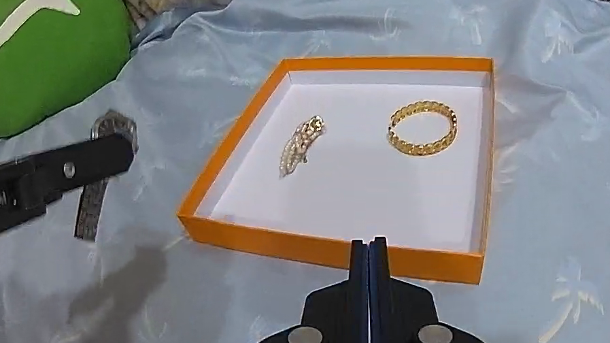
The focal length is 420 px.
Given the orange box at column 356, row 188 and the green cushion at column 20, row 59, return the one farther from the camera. Looks like the green cushion.
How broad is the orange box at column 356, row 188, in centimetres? Best guess: 21.4 centimetres.
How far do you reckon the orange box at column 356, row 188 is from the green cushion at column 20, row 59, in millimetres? Just about 553 millimetres.
